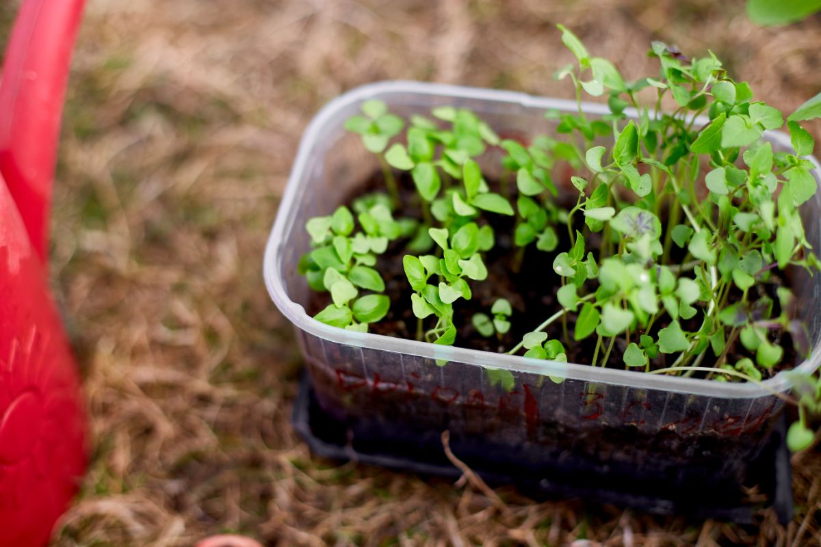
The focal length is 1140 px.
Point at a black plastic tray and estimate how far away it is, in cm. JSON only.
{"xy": [551, 476], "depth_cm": 37.8}
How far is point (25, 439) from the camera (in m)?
0.35
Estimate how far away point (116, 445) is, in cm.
40.9
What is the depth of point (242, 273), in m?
0.45
